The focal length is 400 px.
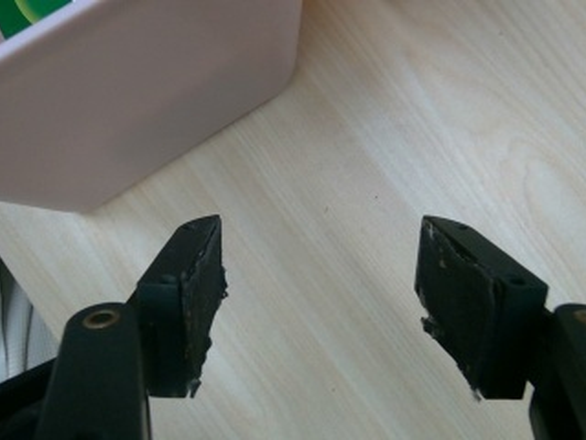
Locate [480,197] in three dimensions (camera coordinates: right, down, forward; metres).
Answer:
(0.099, -0.012, 0.212)

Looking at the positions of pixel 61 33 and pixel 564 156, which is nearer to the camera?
pixel 61 33

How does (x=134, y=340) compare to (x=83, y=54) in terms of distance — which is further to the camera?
(x=83, y=54)

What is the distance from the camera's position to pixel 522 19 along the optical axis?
222 millimetres

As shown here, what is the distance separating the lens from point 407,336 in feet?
0.670

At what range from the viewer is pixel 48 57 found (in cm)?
9.0

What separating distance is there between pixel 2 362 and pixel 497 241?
31.5 centimetres

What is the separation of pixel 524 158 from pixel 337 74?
0.360ft

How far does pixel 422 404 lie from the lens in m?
0.201

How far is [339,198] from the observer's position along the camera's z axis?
20.9cm

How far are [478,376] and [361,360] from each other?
0.133 m

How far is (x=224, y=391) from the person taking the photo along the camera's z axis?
0.654 feet

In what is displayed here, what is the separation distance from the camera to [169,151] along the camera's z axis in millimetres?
191

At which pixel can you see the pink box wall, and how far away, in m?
(99, 101), 0.119 m

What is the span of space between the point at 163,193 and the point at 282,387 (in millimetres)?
117

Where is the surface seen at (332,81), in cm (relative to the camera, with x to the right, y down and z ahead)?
(2.1, -7.5, 21.5)

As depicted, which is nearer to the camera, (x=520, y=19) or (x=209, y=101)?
(x=209, y=101)

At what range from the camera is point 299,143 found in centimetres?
21.1
